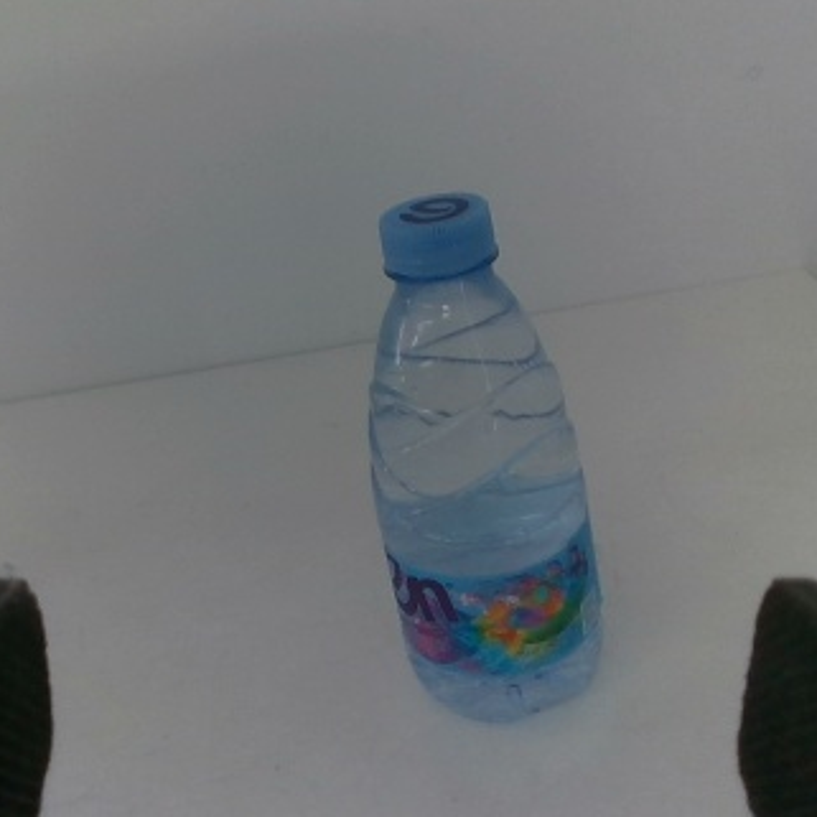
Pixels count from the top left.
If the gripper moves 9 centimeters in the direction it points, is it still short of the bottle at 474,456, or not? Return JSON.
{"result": true}
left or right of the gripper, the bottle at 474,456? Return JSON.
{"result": "right"}
